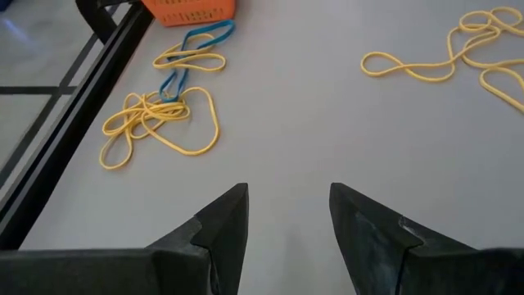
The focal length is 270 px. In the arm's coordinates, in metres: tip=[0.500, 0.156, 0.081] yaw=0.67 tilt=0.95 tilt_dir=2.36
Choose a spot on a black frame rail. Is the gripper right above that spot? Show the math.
Black frame rail: pixel (29, 192)
Spot straight below the gripper: (299, 246)
Offset right in the image: about -0.212 m
Offset up in the image: about 0.044 m
Image right, in the arm's axes = (cos(yaw), sin(yaw)) = (cos(0.67), sin(0.67)) = (0.784, 0.621)
Image up, in the arm's axes = (-sin(yaw), cos(yaw)) = (-0.621, 0.784)
Move = offset right * image right + offset up * image up = -0.212 * (0.784, 0.621) + 0.044 * (-0.621, 0.784) = (-0.194, -0.097) m
Goal = tip + move = (0.500, 0.156) + (-0.194, -0.097) = (0.306, 0.059) m
Distance to move = sqrt((-0.194)^2 + (-0.097)^2) = 0.217 m
Lined up (within 0.02 m)? 0.217 >= 0.02, so no
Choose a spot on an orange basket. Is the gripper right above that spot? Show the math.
Orange basket: pixel (177, 12)
Spot straight below the gripper: (299, 246)
Offset right in the image: about -0.122 m
Offset up in the image: about 0.259 m
Image right, in the arm's axes = (cos(yaw), sin(yaw)) = (cos(0.67), sin(0.67)) = (0.784, 0.621)
Image up, in the arm's axes = (-sin(yaw), cos(yaw)) = (-0.621, 0.784)
Move = offset right * image right + offset up * image up = -0.122 * (0.784, 0.621) + 0.259 * (-0.621, 0.784) = (-0.256, 0.127) m
Goal = tip + move = (0.500, 0.156) + (-0.256, 0.127) = (0.244, 0.283) m
Distance to move = sqrt((-0.256)^2 + 0.127^2) = 0.286 m
Lined up (within 0.02 m)? 0.286 >= 0.02, so no
